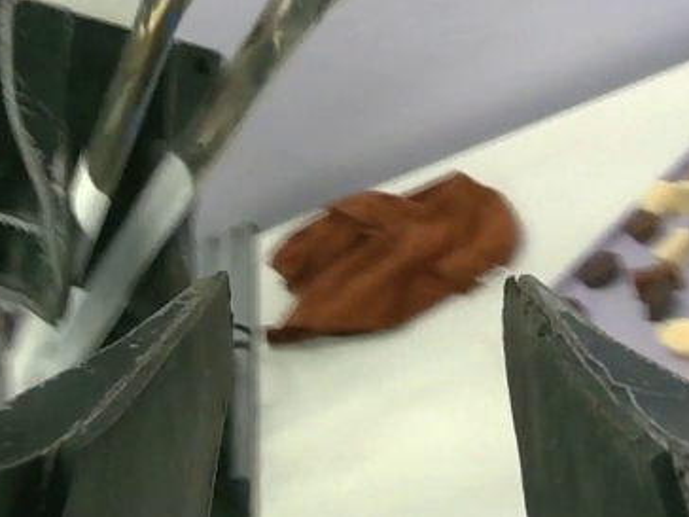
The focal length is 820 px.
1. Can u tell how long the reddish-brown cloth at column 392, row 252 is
22.2 centimeters
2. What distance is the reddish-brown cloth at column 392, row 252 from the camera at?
73.6 centimeters
